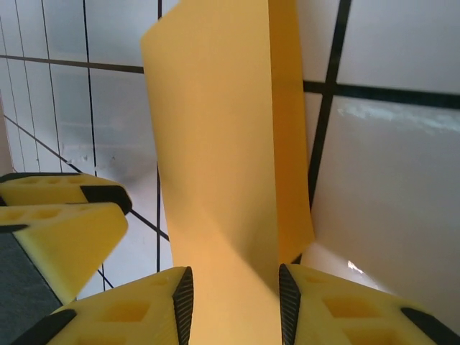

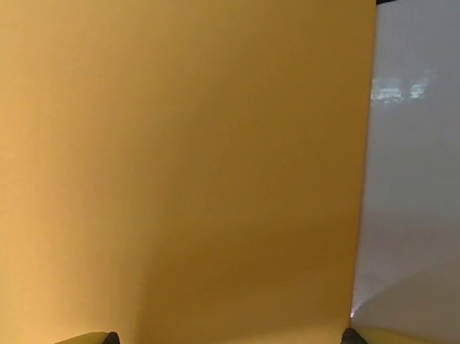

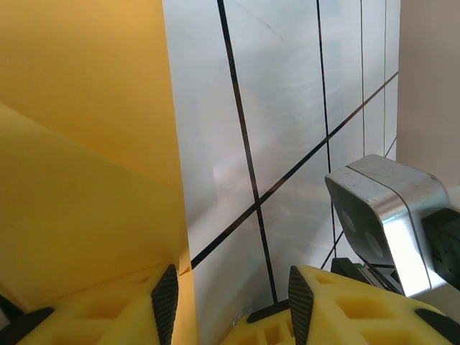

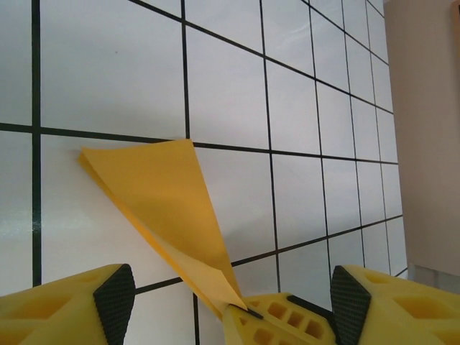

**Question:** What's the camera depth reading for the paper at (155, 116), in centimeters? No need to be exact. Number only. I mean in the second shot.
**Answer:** 10

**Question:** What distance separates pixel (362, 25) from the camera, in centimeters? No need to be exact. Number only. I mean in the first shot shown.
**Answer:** 8

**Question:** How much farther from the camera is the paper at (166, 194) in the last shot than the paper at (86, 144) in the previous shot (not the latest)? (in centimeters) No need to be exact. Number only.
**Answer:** 12

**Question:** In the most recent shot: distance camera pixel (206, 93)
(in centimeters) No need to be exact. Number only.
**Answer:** 24

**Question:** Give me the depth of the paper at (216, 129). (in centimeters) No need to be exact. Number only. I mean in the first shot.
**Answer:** 11

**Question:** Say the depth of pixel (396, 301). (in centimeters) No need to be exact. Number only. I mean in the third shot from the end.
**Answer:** 8

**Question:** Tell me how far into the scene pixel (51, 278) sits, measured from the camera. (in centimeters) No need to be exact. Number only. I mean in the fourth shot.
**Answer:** 15

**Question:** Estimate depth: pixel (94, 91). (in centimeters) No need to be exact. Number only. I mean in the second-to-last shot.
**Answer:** 8

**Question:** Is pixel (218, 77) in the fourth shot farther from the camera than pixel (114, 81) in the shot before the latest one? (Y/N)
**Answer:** Y

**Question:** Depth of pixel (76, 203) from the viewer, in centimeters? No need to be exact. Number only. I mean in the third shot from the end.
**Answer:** 12

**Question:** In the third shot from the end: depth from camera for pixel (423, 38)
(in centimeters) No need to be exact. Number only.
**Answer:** 7

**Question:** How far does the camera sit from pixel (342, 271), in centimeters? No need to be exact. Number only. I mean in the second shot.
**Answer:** 9

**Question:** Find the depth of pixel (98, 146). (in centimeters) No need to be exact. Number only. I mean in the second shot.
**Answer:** 11

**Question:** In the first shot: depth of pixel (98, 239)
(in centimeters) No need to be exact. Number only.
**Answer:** 12

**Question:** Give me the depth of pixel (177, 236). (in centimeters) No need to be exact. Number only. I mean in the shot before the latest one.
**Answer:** 11

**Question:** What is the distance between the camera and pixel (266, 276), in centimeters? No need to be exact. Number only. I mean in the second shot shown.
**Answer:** 10

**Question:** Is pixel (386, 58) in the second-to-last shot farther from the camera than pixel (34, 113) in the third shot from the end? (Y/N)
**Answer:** Y

